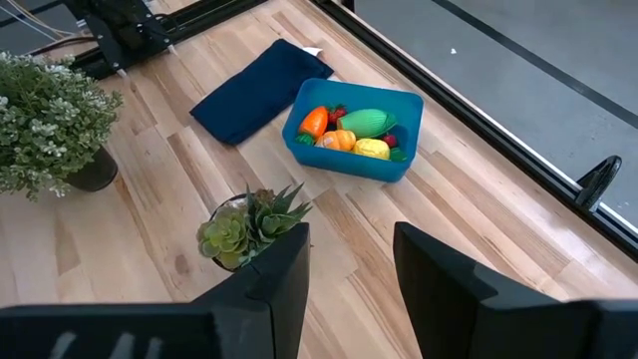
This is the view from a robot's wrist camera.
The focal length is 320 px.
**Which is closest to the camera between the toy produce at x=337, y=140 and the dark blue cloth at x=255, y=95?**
The toy produce.

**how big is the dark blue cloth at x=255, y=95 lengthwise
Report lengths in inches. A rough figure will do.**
9 inches.

